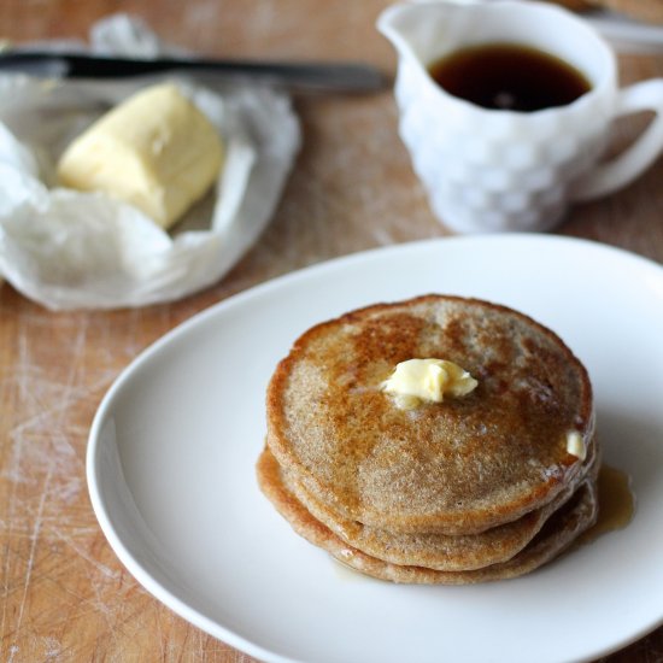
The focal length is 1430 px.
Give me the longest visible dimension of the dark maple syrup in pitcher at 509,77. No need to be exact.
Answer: It comes to about 7 centimeters.
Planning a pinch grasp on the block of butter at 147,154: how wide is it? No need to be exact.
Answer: Approximately 5 centimeters.
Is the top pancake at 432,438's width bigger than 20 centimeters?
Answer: no
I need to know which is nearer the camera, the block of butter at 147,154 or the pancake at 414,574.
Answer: The pancake, it seems.
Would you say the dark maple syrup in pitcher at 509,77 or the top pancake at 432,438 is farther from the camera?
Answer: The dark maple syrup in pitcher, it's more distant.
